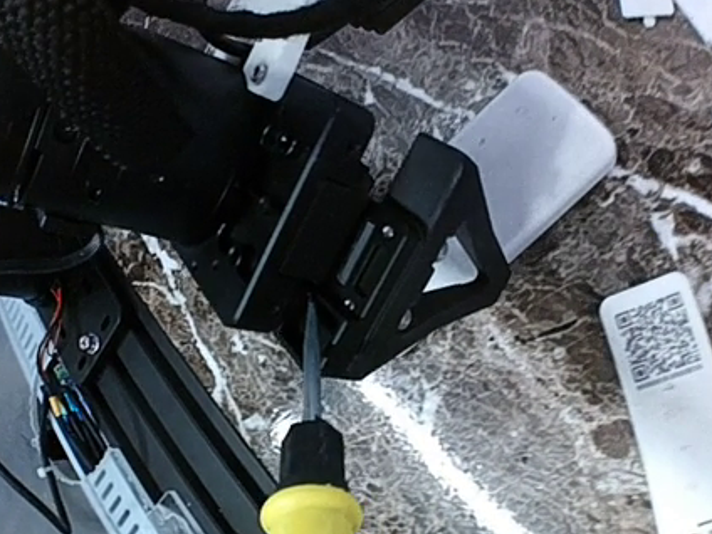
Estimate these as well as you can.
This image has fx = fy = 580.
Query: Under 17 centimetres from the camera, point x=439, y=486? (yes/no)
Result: no
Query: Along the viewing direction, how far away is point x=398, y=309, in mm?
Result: ~152 millimetres
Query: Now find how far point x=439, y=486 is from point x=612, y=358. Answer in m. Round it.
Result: ~0.09 metres
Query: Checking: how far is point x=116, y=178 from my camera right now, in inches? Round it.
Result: ~5 inches
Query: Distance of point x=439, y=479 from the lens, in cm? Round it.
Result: ~23 centimetres
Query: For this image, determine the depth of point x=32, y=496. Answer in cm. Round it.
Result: ~28 centimetres
